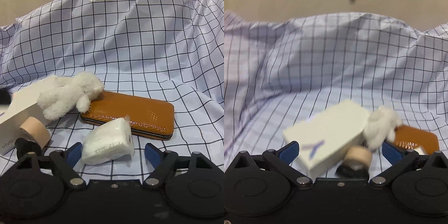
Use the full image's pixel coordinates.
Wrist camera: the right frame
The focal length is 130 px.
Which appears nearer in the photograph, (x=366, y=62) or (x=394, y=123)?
(x=394, y=123)

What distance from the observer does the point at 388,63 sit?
374mm

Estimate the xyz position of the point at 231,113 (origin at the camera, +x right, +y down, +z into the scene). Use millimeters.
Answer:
(-281, 3, 261)

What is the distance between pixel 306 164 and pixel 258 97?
295mm

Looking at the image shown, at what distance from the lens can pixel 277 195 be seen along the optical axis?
0.045 m

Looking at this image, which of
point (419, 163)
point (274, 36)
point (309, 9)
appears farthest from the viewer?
point (274, 36)

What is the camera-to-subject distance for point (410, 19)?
1.050ft

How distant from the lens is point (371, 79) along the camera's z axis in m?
0.406

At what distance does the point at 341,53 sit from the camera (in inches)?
14.95

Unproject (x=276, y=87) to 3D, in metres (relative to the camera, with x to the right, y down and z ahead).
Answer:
(-0.203, -0.082, 0.397)

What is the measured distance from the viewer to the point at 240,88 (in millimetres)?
279

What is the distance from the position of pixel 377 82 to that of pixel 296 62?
26.7 centimetres

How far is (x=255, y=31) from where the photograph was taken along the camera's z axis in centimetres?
31.8

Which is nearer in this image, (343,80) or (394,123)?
(394,123)

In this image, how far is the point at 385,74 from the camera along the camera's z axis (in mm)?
383

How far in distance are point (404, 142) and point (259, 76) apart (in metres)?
0.468

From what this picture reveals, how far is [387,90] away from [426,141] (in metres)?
0.223

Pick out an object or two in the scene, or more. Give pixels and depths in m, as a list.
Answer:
- pale lilac checked cloth (323, 60): 0.378 m
- fluffy white plush toy (381, 126): 0.240 m
- tan leather case (418, 138): 0.253 m
